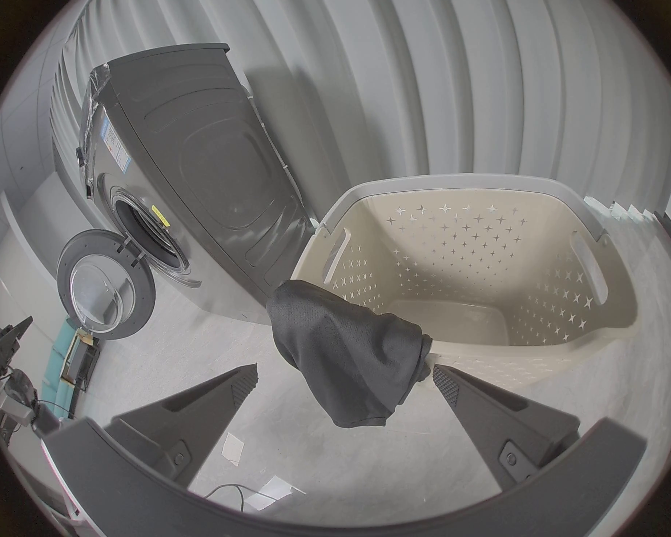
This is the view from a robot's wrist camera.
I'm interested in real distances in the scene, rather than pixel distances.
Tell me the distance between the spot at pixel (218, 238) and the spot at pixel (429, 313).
That's roughly 55.3 cm.
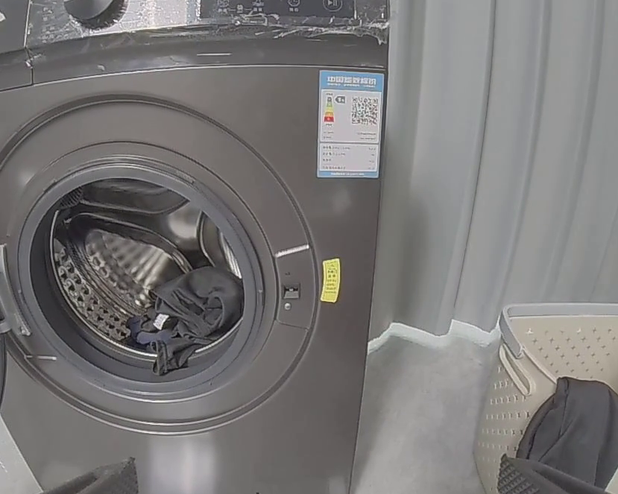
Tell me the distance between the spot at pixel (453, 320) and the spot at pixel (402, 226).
That's roughly 39.8 cm.
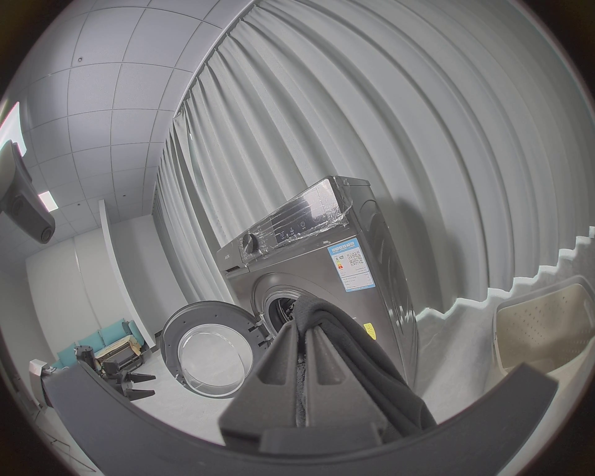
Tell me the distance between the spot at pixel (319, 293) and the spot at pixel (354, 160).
That's roughly 67.7 cm.
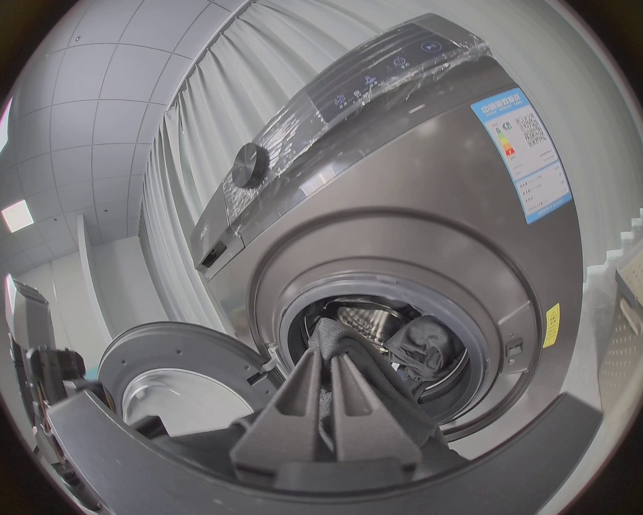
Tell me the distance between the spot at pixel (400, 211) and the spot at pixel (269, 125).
That's roughly 19.2 cm.
